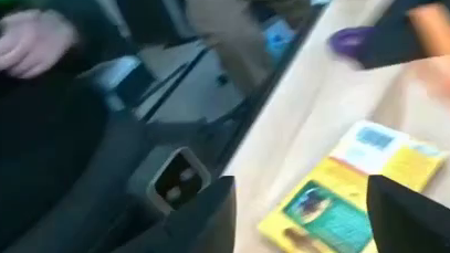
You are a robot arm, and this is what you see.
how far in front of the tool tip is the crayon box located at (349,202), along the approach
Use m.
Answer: about 0.107 metres
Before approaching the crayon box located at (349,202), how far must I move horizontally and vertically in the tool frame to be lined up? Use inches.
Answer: 1.5 inches right; 2.9 inches down
